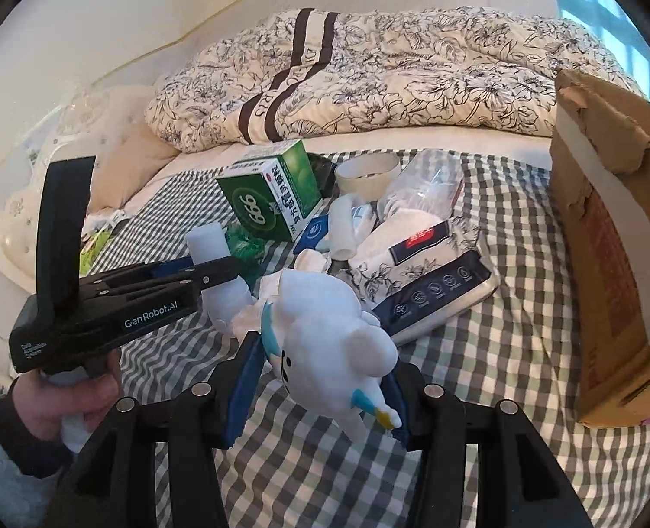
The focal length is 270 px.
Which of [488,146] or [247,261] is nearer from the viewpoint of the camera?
[247,261]

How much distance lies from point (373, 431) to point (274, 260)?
19.8 centimetres

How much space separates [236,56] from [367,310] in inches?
38.37

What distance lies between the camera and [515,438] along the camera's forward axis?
5.0 cm

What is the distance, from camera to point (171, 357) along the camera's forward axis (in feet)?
0.726

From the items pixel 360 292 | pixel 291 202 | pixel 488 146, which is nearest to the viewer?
pixel 360 292

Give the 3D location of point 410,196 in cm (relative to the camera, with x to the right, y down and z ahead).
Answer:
(6.9, -5.5, 20.5)

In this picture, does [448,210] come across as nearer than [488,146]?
Yes

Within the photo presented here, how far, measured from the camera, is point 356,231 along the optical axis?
220 mm

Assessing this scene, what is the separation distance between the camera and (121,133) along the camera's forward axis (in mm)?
925

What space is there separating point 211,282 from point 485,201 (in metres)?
0.277

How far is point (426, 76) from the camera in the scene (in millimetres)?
378

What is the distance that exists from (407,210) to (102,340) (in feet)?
0.664

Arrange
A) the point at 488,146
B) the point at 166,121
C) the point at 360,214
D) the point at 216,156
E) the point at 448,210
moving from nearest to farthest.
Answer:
the point at 448,210
the point at 360,214
the point at 488,146
the point at 216,156
the point at 166,121

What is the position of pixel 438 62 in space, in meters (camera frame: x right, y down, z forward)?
(0.272, -0.478, 0.458)

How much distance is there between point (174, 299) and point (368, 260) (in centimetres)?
11.9

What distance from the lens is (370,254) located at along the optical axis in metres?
0.178

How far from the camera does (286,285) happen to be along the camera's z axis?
10.3 cm

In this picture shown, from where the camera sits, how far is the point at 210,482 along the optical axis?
0.042 m

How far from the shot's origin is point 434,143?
0.366m

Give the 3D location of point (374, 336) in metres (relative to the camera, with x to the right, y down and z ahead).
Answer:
(0.015, 0.023, 0.080)

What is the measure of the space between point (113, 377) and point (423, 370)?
209 mm

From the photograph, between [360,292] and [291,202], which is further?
[291,202]
